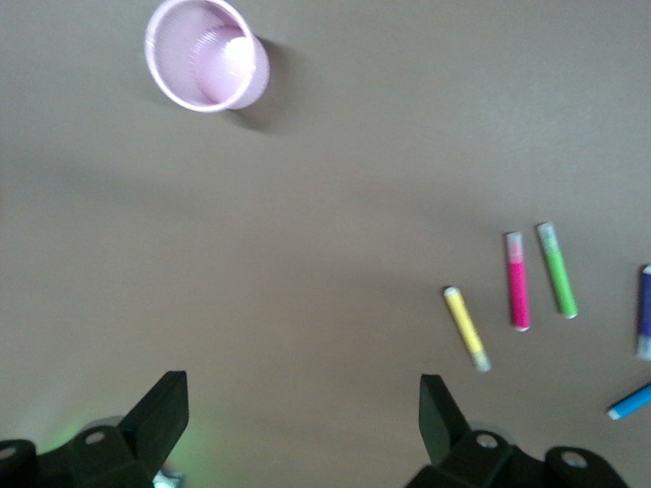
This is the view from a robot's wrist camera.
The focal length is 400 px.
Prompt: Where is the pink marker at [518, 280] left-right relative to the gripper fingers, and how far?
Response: 24.2cm to the right or so.

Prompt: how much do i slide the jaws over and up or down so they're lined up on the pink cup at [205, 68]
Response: 11.7cm to the left and 22.6cm up, then it's aligned.

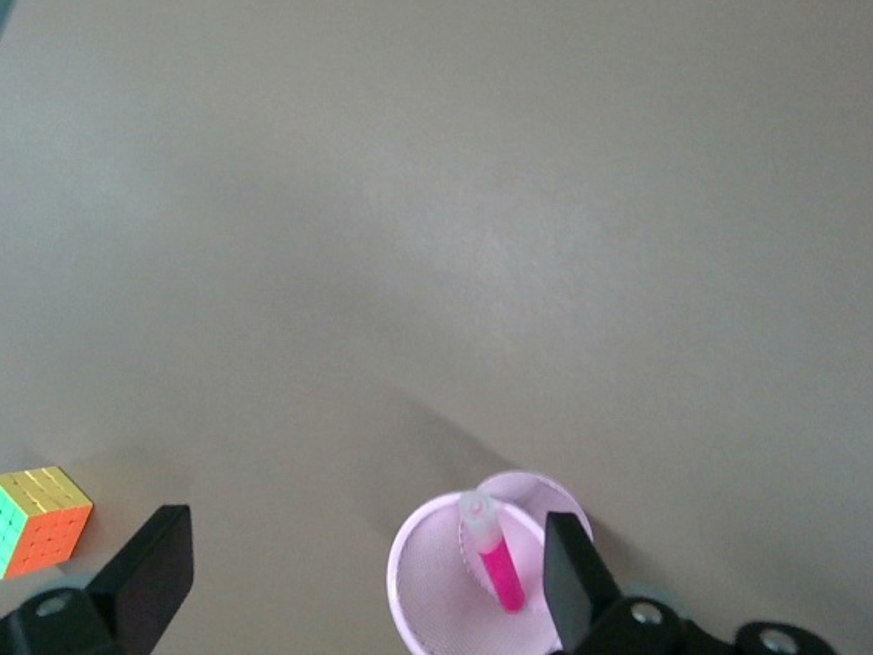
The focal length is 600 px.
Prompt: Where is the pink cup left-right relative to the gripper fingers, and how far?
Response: 1.0cm to the right or so.

